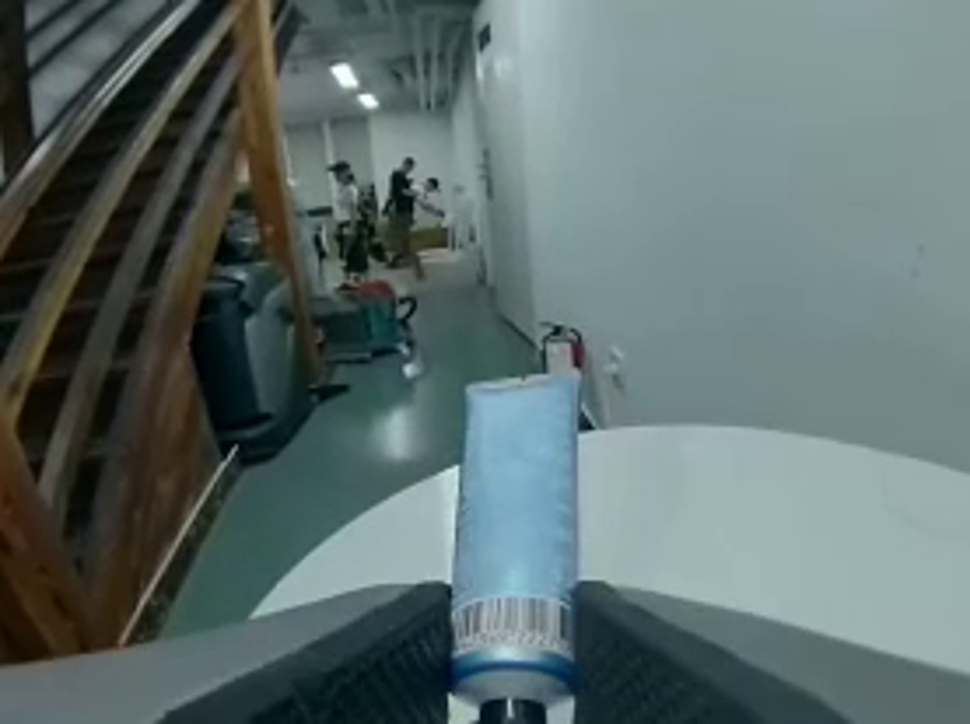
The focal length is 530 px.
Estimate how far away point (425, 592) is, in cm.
10.1
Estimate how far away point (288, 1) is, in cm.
326.9
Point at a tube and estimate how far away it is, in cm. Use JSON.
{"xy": [513, 515], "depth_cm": 11.9}
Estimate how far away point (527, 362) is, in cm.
301.4
